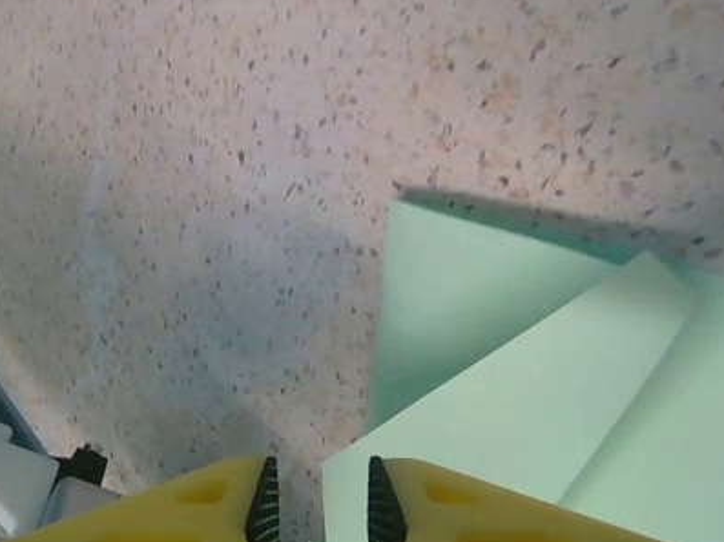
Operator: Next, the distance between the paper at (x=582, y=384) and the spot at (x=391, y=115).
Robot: It's about 8.0 centimetres.
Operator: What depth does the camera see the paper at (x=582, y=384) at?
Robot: About 14.7 centimetres from the camera.
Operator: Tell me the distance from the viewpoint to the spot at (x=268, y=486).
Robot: It's roughly 8.7 centimetres from the lens.
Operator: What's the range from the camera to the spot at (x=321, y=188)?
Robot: About 20.2 centimetres.
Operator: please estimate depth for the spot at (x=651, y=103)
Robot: Close to 13.9 centimetres.
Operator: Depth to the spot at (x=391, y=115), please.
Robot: The depth is 18.2 centimetres.
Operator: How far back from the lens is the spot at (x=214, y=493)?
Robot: I'd estimate 8.0 centimetres.
